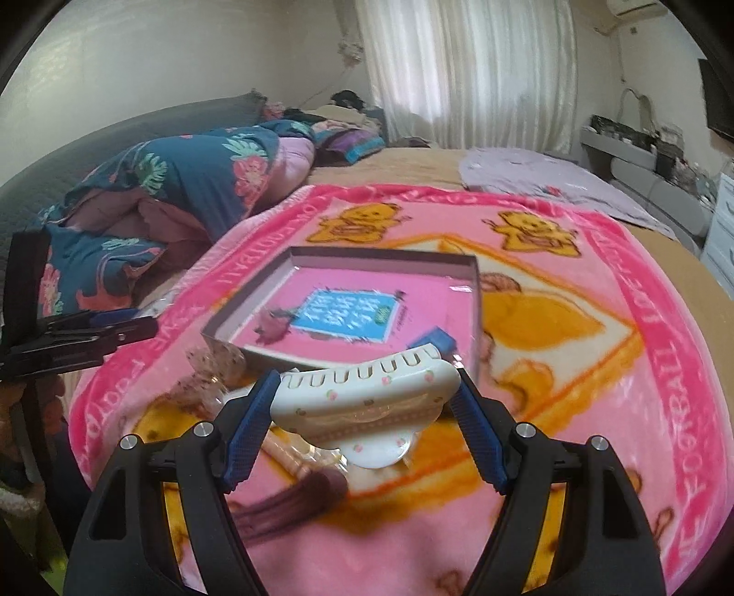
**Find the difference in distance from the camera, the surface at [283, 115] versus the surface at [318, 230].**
118.4 centimeters

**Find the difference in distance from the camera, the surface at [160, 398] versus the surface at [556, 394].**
4.5 centimeters

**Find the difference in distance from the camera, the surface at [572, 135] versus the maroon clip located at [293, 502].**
165.4 centimeters

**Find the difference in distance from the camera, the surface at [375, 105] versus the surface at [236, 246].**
168.4 centimeters

